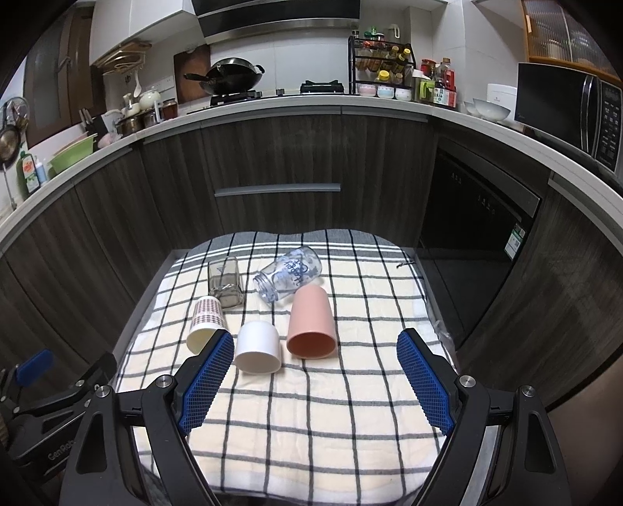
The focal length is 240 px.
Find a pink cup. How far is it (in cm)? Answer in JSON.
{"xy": [312, 323], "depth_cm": 33.3}
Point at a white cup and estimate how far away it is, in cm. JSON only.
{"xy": [258, 347], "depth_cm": 30.8}
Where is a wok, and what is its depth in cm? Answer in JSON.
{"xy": [234, 76], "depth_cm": 81.8}
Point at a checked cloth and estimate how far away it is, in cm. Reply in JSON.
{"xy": [331, 420], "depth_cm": 28.4}
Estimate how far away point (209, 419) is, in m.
0.277
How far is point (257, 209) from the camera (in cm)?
111.3
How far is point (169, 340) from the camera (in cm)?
37.9
